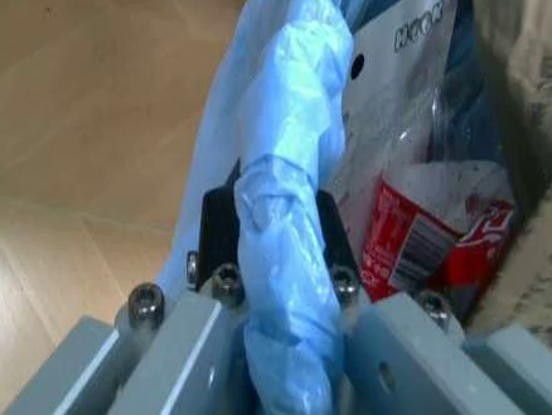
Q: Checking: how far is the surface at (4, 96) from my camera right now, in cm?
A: It's 81.8 cm away.
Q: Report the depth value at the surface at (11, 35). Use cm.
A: Maybe 84.9 cm.
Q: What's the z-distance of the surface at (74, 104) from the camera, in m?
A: I'd estimate 0.879 m.
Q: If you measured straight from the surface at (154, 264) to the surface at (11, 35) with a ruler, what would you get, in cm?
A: Around 50.3 cm.
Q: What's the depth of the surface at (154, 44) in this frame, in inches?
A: It's about 39.0 in away.
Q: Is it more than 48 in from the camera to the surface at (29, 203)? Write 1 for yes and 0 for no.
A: 0
